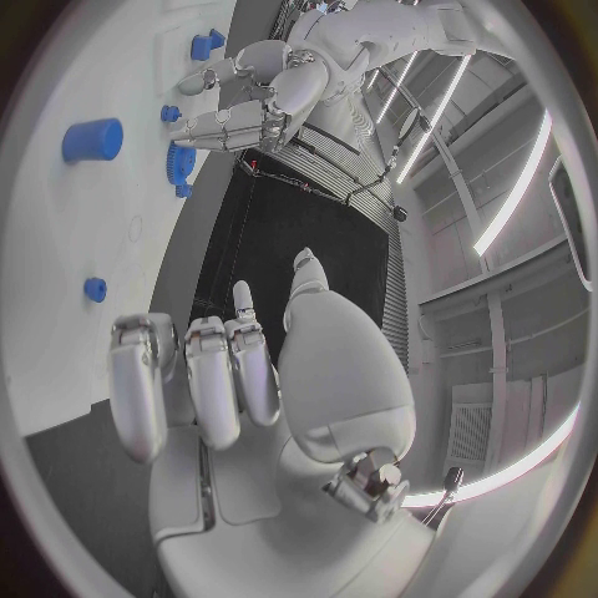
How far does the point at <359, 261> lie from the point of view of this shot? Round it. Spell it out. forty-nine inches
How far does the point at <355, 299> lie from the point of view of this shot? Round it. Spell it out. forty-eight inches
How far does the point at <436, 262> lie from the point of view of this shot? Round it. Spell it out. eighty-five inches
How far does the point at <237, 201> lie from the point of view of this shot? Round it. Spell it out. thirty-six inches
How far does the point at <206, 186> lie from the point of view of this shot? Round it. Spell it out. fourteen inches
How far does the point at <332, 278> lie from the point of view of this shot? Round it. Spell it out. forty-five inches
